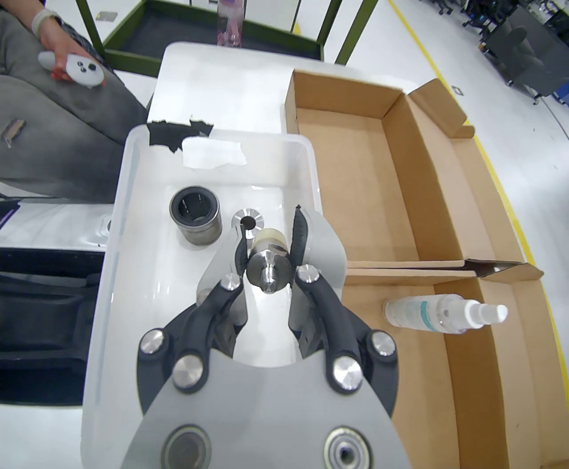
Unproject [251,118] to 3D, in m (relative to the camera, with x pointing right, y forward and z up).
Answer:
(-0.048, 0.377, 0.191)

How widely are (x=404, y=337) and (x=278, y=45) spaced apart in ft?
3.155

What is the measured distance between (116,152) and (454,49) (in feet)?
11.691

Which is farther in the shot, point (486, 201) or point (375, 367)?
point (486, 201)

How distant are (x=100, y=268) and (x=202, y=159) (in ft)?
1.565

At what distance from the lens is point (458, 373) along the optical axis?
26.9cm

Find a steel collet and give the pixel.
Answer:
[245,221]

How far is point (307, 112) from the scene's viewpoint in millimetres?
400

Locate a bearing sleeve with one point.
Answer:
(196, 214)

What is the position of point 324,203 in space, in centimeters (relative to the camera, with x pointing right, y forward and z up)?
(7.3, 33.7, 3.5)

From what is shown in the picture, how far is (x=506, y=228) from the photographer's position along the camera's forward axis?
15.64 inches

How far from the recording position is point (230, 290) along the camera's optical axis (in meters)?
0.085

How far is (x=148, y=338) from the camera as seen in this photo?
0.070m

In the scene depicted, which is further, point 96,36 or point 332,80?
point 96,36

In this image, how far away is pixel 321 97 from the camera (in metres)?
0.383

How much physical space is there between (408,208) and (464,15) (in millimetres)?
5288

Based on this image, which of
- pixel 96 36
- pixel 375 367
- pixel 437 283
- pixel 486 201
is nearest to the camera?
pixel 375 367

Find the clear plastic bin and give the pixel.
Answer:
(132,284)

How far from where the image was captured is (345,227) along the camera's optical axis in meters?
0.330

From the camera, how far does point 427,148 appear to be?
1.090 feet
